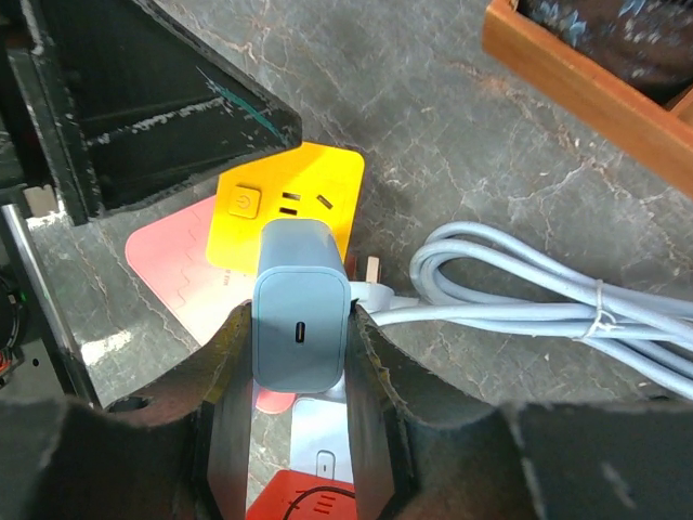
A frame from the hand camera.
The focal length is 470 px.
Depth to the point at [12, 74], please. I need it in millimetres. 114 millimetres
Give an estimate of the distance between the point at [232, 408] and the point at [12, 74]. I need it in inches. 4.2 inches
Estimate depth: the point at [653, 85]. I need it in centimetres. 20.5 centimetres
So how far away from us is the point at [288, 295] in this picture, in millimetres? 128 millimetres
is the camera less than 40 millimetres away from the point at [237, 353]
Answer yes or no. no
